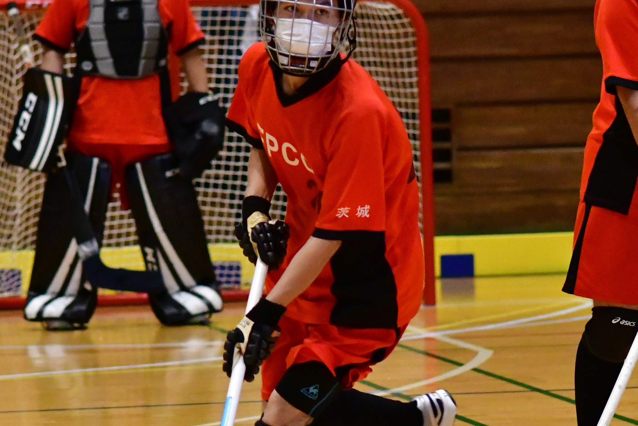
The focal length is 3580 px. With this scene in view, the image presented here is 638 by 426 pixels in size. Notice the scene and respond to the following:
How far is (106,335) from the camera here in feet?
53.7

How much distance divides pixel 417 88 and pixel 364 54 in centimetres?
44

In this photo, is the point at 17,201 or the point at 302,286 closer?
the point at 302,286

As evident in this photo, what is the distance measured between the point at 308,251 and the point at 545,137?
14.7 m

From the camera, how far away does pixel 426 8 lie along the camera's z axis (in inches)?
861

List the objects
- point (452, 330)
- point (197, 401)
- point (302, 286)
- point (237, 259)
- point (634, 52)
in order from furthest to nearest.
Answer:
point (237, 259), point (452, 330), point (197, 401), point (634, 52), point (302, 286)

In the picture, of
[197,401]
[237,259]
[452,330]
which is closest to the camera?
[197,401]

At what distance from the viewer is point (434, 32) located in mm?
21876

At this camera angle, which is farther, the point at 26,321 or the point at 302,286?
the point at 26,321

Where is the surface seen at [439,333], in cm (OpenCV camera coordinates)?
(54, 53, 1596)

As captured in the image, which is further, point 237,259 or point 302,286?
point 237,259

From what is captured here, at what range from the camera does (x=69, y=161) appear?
54.4 feet

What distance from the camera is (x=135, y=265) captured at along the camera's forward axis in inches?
768

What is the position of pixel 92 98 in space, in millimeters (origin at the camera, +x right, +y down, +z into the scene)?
(-1042, -527, 16517)

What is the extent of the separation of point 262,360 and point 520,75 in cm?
1455

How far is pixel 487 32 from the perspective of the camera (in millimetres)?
21919

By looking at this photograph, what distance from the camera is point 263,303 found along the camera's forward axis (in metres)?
7.49

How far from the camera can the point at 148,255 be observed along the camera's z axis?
16760mm

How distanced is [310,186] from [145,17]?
28.2 ft

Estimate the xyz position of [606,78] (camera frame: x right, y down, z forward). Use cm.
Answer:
(75, -35, 938)

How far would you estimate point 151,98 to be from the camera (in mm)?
16592

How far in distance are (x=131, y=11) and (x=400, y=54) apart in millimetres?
3503

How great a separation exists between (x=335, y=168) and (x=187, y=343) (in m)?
8.17
